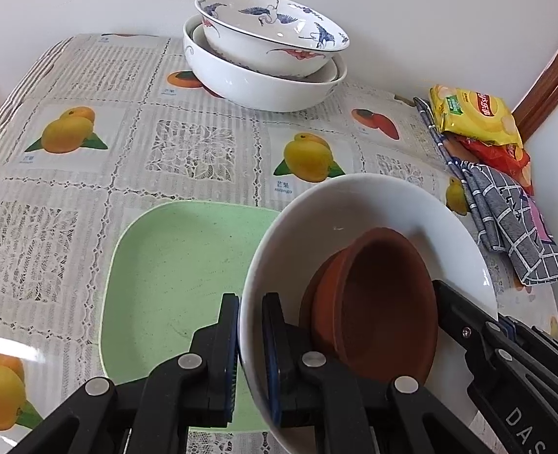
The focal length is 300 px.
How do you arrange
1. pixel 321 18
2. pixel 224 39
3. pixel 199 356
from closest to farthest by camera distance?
pixel 199 356 < pixel 224 39 < pixel 321 18

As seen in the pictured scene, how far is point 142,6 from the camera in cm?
31.6

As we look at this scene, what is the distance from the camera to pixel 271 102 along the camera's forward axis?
11.38 inches

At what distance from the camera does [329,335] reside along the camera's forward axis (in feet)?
0.29

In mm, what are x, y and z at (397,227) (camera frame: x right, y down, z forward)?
(58, 0, 140)

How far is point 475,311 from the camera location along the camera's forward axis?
0.11 m

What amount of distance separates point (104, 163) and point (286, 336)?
0.23 metres

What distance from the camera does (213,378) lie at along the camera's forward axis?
72 mm

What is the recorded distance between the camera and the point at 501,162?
17.84 inches

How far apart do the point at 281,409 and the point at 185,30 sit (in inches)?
13.20

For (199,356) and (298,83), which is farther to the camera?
(298,83)

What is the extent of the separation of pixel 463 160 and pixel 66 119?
0.57 m

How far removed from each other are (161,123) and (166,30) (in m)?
0.21

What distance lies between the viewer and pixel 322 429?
58 mm

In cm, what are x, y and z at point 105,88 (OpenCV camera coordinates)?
(-19.4, -16.0, 27.5)

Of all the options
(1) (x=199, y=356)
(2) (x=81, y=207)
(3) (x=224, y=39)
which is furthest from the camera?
(3) (x=224, y=39)

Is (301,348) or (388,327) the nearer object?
(301,348)

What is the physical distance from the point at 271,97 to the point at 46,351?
29.2cm

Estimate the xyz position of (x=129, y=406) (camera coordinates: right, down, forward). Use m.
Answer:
(-0.037, 0.046, 0.060)

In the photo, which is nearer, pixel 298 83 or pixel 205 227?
pixel 205 227

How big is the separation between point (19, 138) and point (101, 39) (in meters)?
0.21

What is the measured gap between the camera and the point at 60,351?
147 mm

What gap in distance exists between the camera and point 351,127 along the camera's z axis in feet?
1.22
